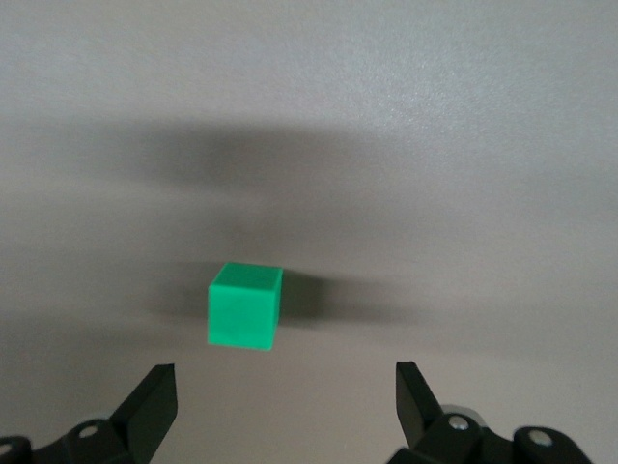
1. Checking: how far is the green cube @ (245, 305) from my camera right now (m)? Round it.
0.20 m
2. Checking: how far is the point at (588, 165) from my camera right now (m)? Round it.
0.20 m
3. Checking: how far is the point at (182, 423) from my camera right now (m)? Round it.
0.26 m
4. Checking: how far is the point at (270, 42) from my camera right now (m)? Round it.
0.19 m
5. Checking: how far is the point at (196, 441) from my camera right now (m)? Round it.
0.27 m
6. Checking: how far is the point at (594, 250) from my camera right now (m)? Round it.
0.21 m
